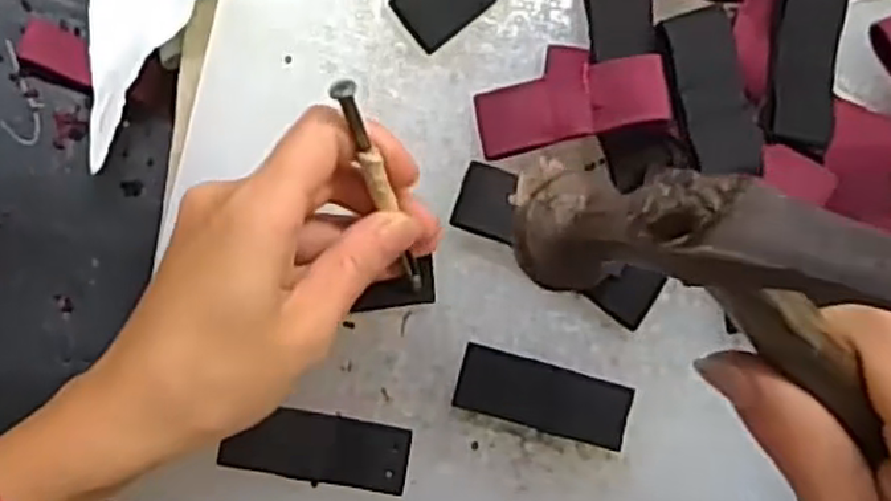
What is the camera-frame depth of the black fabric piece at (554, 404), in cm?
35.4
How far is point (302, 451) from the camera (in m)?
0.340
